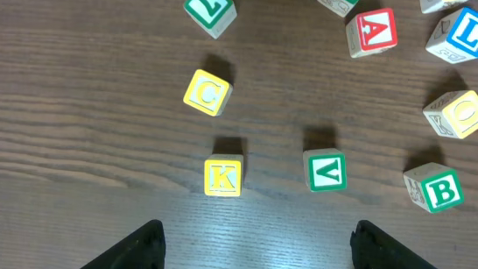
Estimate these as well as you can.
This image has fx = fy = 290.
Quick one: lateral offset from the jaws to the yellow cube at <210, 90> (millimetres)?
left 36 millimeters

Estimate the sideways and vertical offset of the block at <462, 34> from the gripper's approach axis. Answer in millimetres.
right 162 millimeters; up 47 millimeters

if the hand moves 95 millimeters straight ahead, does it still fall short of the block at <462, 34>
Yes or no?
yes

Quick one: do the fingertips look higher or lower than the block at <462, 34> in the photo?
lower

